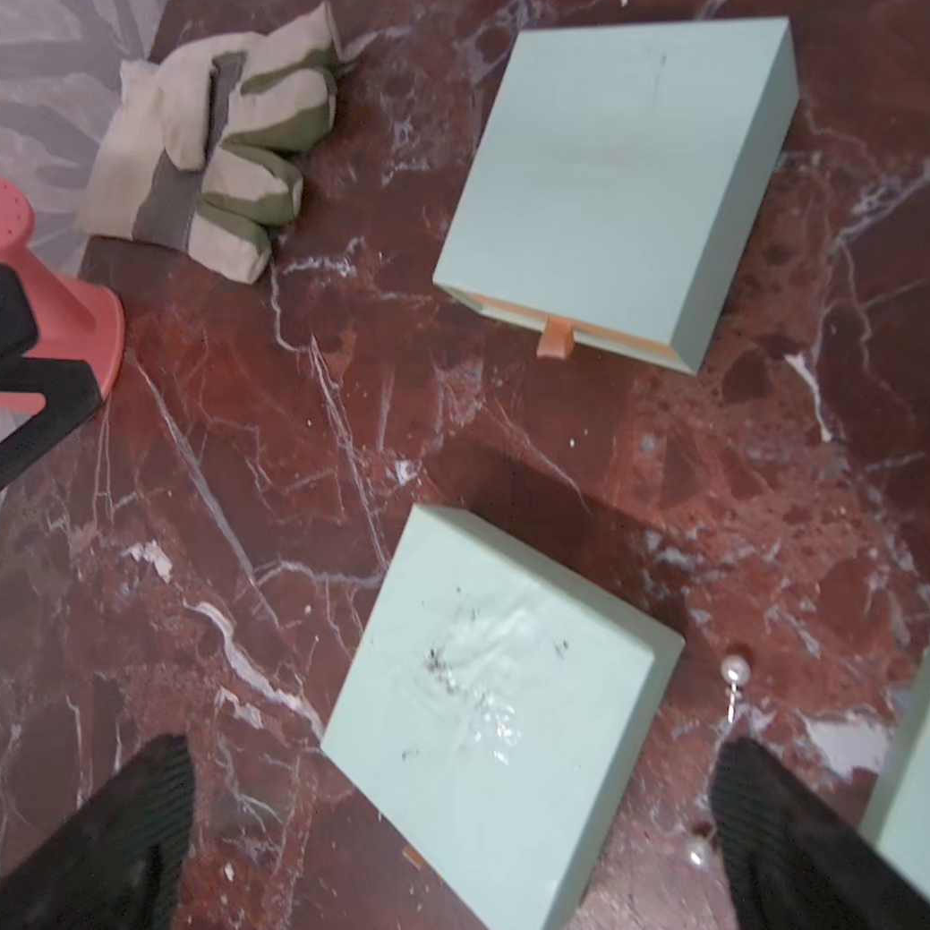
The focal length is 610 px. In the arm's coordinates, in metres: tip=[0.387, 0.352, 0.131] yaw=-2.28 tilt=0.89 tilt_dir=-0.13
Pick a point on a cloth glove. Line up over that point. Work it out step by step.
Cloth glove: at (221, 157)
Spot straight below the gripper: (629, 687)
Error right in the picture ~ -0.234 m
Error up in the picture ~ 0.255 m
Picture right, in the arm's axes = (cos(yaw), sin(yaw)) = (cos(-2.28), sin(-2.28)) = (-0.651, -0.759)
Picture up, in the arm's axes = (-sin(yaw), cos(yaw)) = (0.759, -0.651)
Move = error right * picture right + error up * picture up = -0.234 * (-0.651, -0.759) + 0.255 * (0.759, -0.651) = (0.346, 0.012) m
Target = tip + move = (0.387, 0.352) + (0.346, 0.012) = (0.733, 0.364) m
Distance to move = sqrt(0.346**2 + 0.012**2) = 0.346 m
Lined up before moving (within 0.02 m)? 0.346 >= 0.02, so no
